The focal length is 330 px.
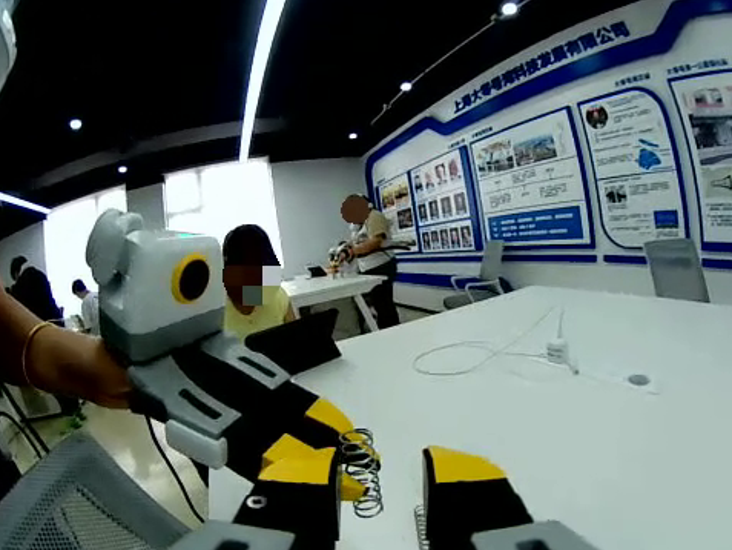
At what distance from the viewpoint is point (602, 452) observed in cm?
24.3

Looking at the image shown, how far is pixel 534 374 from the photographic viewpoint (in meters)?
0.48

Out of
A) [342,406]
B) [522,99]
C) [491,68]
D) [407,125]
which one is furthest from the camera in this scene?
[407,125]

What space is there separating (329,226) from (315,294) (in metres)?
2.96

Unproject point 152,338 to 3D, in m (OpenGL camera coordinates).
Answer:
(-0.109, -0.030, -0.137)

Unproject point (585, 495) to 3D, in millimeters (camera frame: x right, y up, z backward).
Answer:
(203, -203, -195)

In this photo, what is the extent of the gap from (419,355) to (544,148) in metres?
2.26

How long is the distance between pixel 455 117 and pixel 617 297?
2.78 m

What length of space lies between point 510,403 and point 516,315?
490mm

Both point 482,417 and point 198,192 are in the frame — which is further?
point 198,192

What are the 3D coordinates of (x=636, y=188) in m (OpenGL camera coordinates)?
(1.715, 0.603, -1.482)

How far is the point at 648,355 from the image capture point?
406mm

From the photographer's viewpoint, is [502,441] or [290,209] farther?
[290,209]

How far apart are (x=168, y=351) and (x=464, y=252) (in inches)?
132.66

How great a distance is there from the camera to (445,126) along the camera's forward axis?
124.65 inches

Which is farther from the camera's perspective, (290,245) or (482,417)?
(290,245)

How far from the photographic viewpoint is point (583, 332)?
0.60 metres

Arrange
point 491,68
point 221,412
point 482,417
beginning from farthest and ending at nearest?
1. point 491,68
2. point 482,417
3. point 221,412

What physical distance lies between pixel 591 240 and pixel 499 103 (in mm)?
1442

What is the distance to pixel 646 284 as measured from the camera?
1527 mm

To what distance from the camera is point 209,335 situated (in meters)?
0.19

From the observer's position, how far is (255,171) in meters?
4.62

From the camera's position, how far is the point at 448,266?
3.60 metres
